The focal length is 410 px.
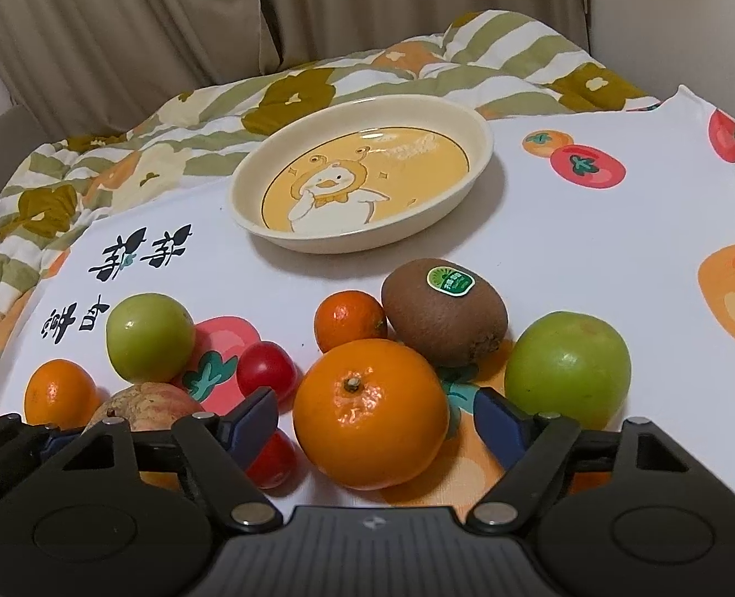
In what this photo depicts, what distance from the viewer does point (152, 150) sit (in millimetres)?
938

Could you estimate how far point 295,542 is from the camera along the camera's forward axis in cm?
5.1

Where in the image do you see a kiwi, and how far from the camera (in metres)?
[444, 316], 0.171 metres

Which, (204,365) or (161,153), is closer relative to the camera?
(204,365)

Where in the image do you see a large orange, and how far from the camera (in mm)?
[371, 413], 139 mm

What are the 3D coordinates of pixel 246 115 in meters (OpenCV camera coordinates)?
(-0.307, -0.465, 0.943)

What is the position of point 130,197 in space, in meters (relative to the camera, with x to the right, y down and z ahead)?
(-0.568, -0.241, 0.851)

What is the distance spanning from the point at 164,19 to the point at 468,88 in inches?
41.78

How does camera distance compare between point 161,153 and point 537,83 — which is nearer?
point 537,83

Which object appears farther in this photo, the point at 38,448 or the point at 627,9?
the point at 627,9

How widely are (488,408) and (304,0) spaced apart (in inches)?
53.57

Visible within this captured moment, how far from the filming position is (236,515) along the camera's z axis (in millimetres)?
56

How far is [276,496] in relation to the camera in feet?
0.554

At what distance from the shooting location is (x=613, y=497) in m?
0.054

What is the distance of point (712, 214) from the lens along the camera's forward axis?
210mm

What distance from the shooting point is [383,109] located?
34.8 cm

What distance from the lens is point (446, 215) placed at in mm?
266

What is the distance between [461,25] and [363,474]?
119.5 cm

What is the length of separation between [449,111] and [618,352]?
0.249 meters
